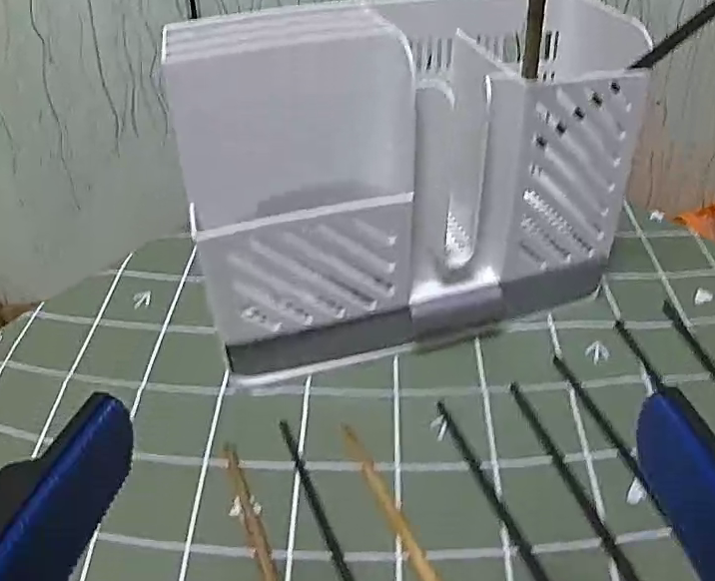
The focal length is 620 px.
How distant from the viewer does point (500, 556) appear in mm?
252

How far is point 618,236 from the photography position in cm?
43.7

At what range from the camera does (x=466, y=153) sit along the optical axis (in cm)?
28.1

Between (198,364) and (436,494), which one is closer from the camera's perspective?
(436,494)

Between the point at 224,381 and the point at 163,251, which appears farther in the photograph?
the point at 163,251

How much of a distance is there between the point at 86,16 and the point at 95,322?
1.586ft

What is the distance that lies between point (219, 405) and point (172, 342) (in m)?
0.062

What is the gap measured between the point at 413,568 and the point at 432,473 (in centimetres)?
5.2

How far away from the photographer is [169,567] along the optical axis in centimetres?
25.1

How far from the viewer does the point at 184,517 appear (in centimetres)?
27.2

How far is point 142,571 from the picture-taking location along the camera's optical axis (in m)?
0.249

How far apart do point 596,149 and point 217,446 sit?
0.817 ft

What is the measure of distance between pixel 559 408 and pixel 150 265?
0.290m

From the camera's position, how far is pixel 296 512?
27.5cm

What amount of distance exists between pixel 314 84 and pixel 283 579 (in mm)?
217

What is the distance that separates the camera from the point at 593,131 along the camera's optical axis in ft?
0.943

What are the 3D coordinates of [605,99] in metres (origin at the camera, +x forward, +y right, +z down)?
(0.275, 0.123, -0.093)

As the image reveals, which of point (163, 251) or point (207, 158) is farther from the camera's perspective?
point (163, 251)

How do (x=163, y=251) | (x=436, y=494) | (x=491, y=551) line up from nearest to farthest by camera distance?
(x=491, y=551)
(x=436, y=494)
(x=163, y=251)

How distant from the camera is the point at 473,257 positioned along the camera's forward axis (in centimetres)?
32.4

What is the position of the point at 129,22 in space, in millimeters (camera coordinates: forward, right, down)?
(667, -285, -323)

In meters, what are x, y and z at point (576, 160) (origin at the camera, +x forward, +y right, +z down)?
(0.296, 0.112, -0.066)

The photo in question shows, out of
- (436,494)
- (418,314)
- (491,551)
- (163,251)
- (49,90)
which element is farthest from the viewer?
(49,90)
